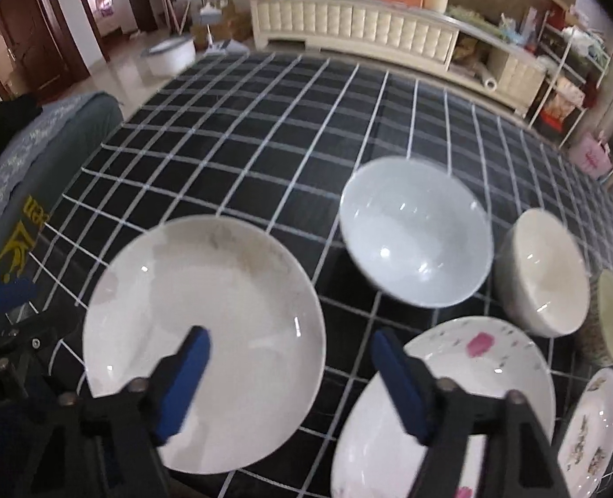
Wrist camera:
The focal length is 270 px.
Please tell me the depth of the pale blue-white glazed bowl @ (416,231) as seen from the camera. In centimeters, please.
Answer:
Roughly 19.4 centimeters.
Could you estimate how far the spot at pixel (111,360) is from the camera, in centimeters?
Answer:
Around 14.5 centimeters.
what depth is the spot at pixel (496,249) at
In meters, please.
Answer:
0.209 meters, roughly.
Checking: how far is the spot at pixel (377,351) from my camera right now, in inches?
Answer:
Roughly 4.0 inches from the viewpoint.
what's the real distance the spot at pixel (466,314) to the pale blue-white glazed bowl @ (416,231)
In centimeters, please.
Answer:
It comes to 7.9 centimeters.
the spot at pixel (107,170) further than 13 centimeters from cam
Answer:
yes
